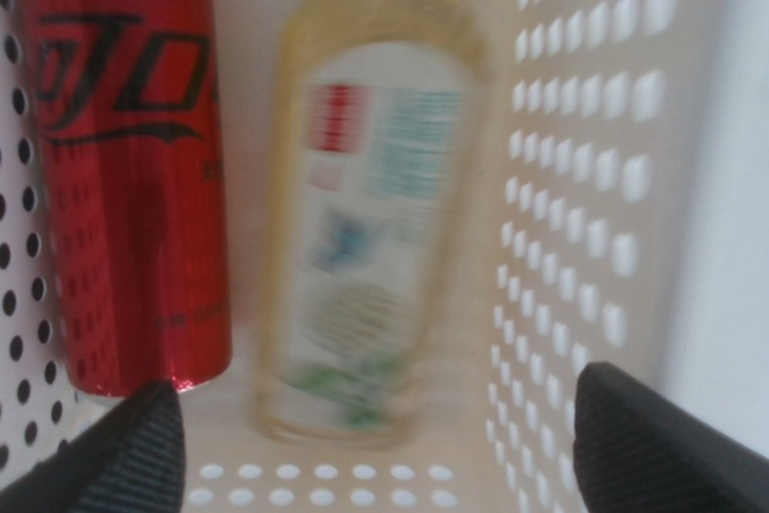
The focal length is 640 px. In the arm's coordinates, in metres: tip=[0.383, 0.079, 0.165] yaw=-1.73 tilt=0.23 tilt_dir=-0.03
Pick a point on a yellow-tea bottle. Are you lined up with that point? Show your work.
Yellow-tea bottle: at (370, 227)
Spot straight below the gripper: (388, 295)
Gap right in the picture ~ -0.005 m
Gap up in the picture ~ 0.025 m
Picture right, in the arm's axes = (cos(yaw), sin(yaw)) = (cos(-1.73), sin(-1.73)) = (-0.159, -0.987)
Picture up, in the arm's axes = (-sin(yaw), cos(yaw)) = (0.987, -0.159)
Move = gap right * picture right + gap up * picture up = -0.005 * (-0.159, -0.987) + 0.025 * (0.987, -0.159) = (0.025, 0.001) m
Goal = tip + move = (0.383, 0.079) + (0.025, 0.001) = (0.408, 0.080) m
Length of the move = sqrt(0.025**2 + 0.001**2) = 0.025 m
Lined up (within 0.02 m)? 0.025 >= 0.02, so no
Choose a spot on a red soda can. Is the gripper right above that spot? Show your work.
Red soda can: at (128, 185)
Spot straight below the gripper: (388, 295)
Gap right in the picture ~ -0.076 m
Gap up in the picture ~ 0.042 m
Picture right, in the arm's axes = (cos(yaw), sin(yaw)) = (cos(-1.73), sin(-1.73)) = (-0.159, -0.987)
Picture up, in the arm's axes = (-sin(yaw), cos(yaw)) = (0.987, -0.159)
Move = gap right * picture right + gap up * picture up = -0.076 * (-0.159, -0.987) + 0.042 * (0.987, -0.159) = (0.054, 0.068) m
Goal = tip + move = (0.383, 0.079) + (0.054, 0.068) = (0.437, 0.147) m
Length of the move = sqrt(0.054**2 + 0.068**2) = 0.087 m
Lined up (within 0.02 m)? 0.087 >= 0.02, so no
